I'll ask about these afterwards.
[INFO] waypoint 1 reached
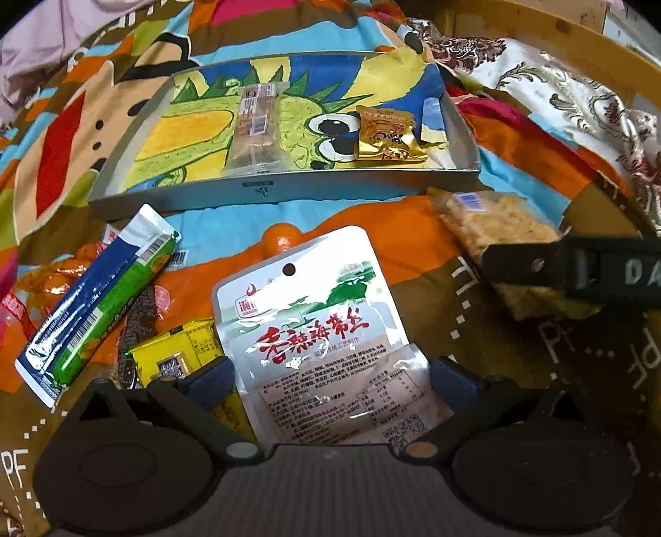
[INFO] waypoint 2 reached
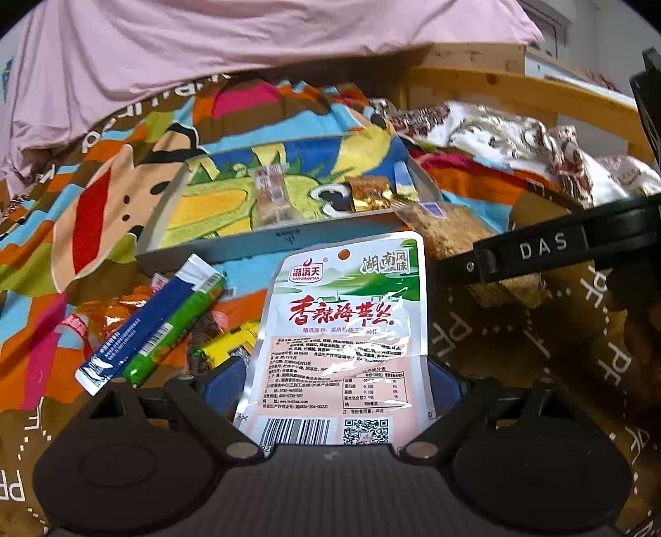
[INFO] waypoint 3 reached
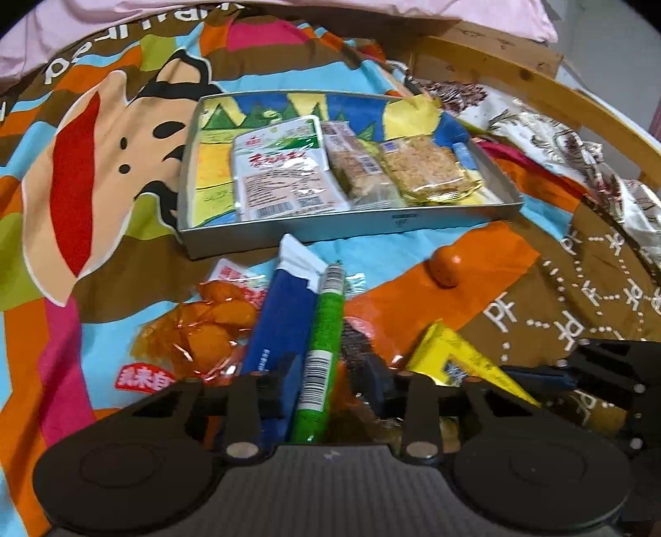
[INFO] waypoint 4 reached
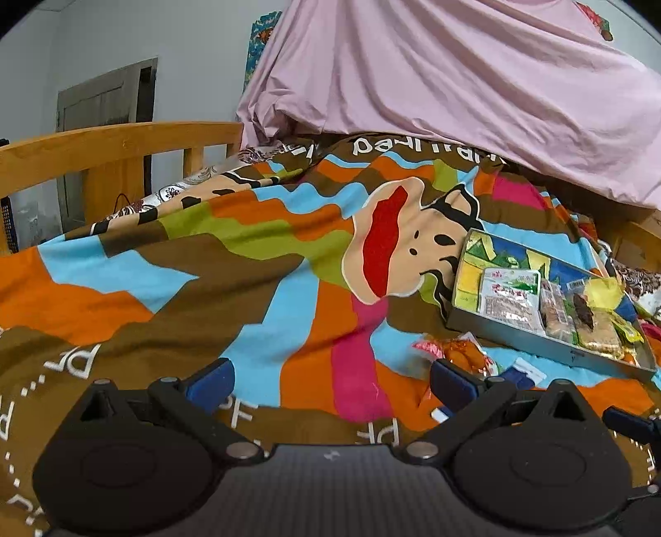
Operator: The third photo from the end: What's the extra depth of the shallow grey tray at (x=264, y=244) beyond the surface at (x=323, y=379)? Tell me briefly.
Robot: Looks like 17.4 cm.
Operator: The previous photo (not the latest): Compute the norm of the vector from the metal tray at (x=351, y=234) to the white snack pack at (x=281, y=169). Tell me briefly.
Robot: 10.2 cm
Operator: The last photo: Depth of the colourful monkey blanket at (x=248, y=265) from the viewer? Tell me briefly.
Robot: 27.8 cm, roughly.
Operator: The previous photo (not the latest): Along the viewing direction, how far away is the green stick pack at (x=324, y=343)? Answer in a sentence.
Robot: The green stick pack at (x=324, y=343) sits about 17.2 cm away.
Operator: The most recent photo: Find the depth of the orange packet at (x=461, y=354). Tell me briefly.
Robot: 27.4 cm.
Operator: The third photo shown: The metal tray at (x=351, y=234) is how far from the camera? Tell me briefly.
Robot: 26.0 cm.
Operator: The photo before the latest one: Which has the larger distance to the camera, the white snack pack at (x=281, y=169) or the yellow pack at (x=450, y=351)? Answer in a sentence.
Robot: The farther one is the white snack pack.
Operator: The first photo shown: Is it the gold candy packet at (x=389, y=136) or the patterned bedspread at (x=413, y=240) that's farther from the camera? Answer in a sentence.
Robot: The gold candy packet lies farther out.
